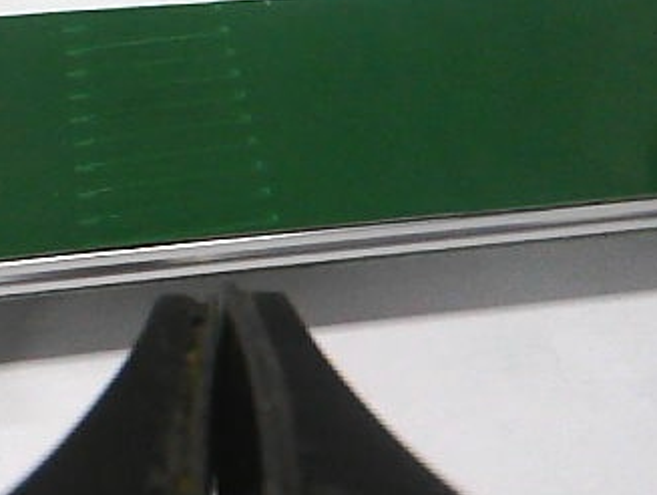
(1) Depth reading at the spot at (15, 202) (inches)? Tell me briefly.
Solution: The depth of the spot at (15, 202) is 15.4 in.
(2) Say the depth of the spot at (439, 117). Use inches. Tell me briefly.
Solution: The depth of the spot at (439, 117) is 17.6 in.
(3) Range to the spot at (416, 290) (inches)? Tell me briefly.
Solution: Measured from the camera, the spot at (416, 290) is 18.6 in away.
